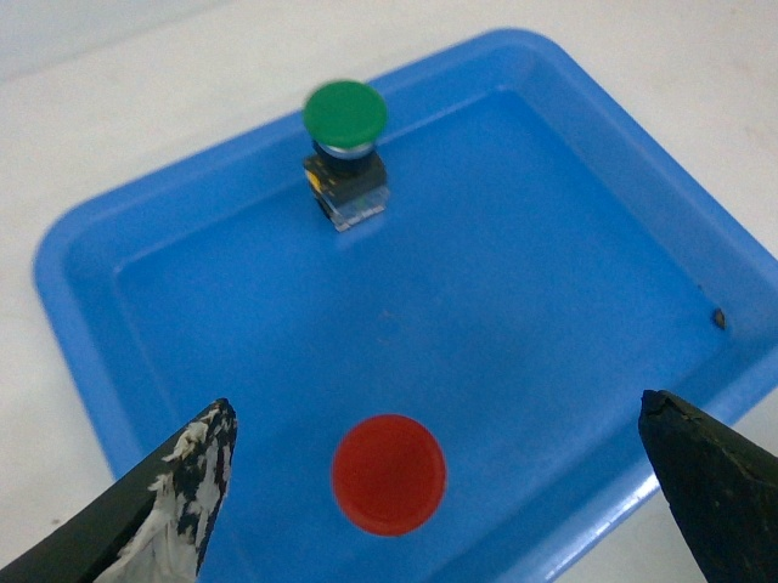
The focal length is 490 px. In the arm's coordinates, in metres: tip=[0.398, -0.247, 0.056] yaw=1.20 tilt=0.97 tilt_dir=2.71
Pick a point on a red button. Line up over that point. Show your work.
Red button: at (389, 475)
Spot straight below the gripper: (413, 461)
Offset right in the image ≈ -0.008 m
Offset up in the image ≈ -0.004 m
Image right, in the arm's axes = (cos(yaw), sin(yaw)) = (cos(1.20), sin(1.20)) = (0.362, 0.932)
Image up, in the arm's axes = (-sin(yaw), cos(yaw)) = (-0.932, 0.362)
Move = offset right × image right + offset up × image up = -0.008 × (0.362, 0.932) + (-0.004) × (-0.932, 0.362) = (0.001, -0.009) m
Target = tip + move = (0.398, -0.247) + (0.001, -0.009) = (0.399, -0.256) m
Distance to move = √(0.001² + (-0.009)²) = 0.009 m
Already lined up (within 0.02 m)? 0.009 < 0.02, so yes
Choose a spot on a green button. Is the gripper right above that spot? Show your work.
Green button: at (347, 118)
Spot straight below the gripper: (413, 461)
Offset right in the image ≈ -0.024 m
Offset up in the image ≈ 0.145 m
Image right, in the arm's axes = (cos(yaw), sin(yaw)) = (cos(1.20), sin(1.20)) = (0.362, 0.932)
Image up, in the arm's axes = (-sin(yaw), cos(yaw)) = (-0.932, 0.362)
Move = offset right × image right + offset up × image up = -0.024 × (0.362, 0.932) + 0.145 × (-0.932, 0.362) = (-0.144, 0.030) m
Target = tip + move = (0.398, -0.247) + (-0.144, 0.030) = (0.254, -0.217) m
Distance to move = √((-0.144)² + 0.030²) = 0.147 m
Lined up (within 0.02 m)? 0.147 ≥ 0.02, so no
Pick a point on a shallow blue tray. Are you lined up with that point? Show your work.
Shallow blue tray: at (85, 366)
Spot straight below the gripper: (413, 461)
Offset right in the image ≈ -0.135 m
Offset up in the image ≈ 0.047 m
Image right, in the arm's axes = (cos(yaw), sin(yaw)) = (cos(1.20), sin(1.20)) = (0.362, 0.932)
Image up, in the arm's axes = (-sin(yaw), cos(yaw)) = (-0.932, 0.362)
Move = offset right × image right + offset up × image up = -0.135 × (0.362, 0.932) + 0.047 × (-0.932, 0.362) = (-0.093, -0.109) m
Target = tip + move = (0.398, -0.247) + (-0.093, -0.109) = (0.305, -0.356) m
Distance to move = √((-0.093)² + (-0.109)²) = 0.143 m
Lined up (within 0.02 m)? 0.143 ≥ 0.02, so no
